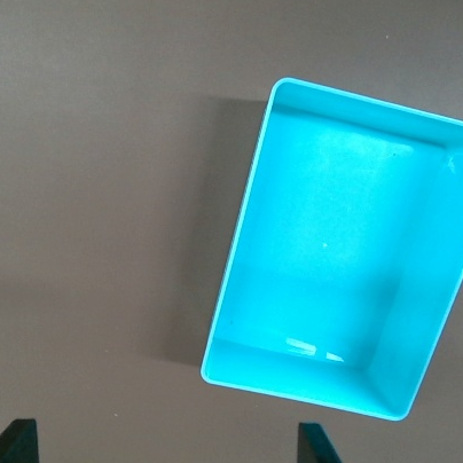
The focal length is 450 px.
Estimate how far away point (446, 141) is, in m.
0.490
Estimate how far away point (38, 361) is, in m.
0.595
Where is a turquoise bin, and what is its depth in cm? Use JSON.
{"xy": [370, 195], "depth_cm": 53.5}
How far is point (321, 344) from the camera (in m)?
0.585
